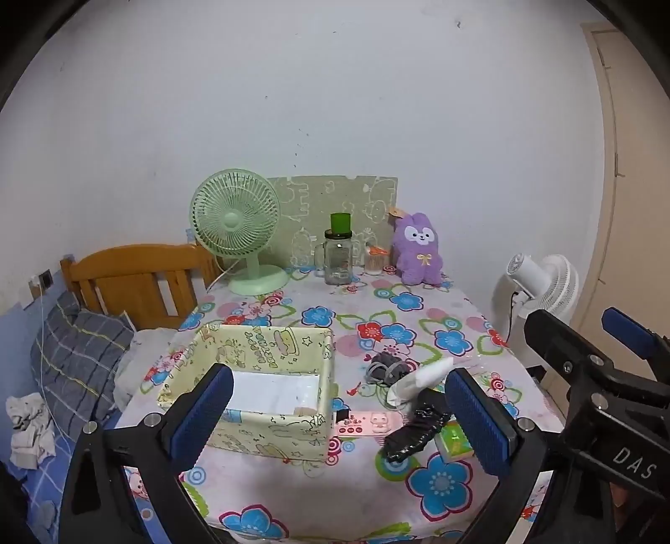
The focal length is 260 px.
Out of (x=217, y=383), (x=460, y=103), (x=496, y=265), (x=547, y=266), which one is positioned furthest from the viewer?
(x=496, y=265)

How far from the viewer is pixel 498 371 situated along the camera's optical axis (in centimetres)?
38.2

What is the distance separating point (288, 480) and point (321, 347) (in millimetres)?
189

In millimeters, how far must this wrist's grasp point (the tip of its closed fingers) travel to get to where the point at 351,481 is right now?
216

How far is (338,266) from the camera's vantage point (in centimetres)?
67.5

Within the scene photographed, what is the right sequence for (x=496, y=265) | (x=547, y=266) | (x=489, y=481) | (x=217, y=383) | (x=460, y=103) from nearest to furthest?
(x=217, y=383)
(x=489, y=481)
(x=460, y=103)
(x=547, y=266)
(x=496, y=265)

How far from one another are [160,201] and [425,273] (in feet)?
2.90

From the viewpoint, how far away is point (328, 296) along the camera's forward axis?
2.109 ft

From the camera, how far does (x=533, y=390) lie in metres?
0.33

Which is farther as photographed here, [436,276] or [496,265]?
[496,265]

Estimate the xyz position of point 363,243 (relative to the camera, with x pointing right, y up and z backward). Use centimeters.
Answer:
(8.1, 15.3, -79.9)

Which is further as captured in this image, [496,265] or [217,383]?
[496,265]

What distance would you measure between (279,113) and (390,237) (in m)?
0.52

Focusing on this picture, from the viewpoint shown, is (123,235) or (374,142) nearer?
(374,142)

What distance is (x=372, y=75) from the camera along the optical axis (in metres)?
0.55

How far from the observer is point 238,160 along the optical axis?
2.156 feet

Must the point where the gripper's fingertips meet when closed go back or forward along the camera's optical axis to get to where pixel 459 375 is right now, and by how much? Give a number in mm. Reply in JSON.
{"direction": "back", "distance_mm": 31}

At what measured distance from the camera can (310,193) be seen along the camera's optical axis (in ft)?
2.36

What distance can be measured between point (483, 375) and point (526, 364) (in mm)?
1154

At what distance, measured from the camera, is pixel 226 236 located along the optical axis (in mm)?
531

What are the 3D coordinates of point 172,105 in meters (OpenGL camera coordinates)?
(-0.536, 0.607, -0.535)

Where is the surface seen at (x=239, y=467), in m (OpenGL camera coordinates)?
(-0.121, -0.216, -0.248)

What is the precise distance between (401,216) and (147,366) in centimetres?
80.9

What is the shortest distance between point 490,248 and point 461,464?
78.9cm

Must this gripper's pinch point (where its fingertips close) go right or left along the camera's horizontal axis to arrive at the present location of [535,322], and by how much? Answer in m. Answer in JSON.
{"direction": "right", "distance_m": 0.094}

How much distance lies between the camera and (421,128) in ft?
2.06

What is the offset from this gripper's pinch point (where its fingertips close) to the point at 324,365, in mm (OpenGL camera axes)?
(-15, -50, -159)
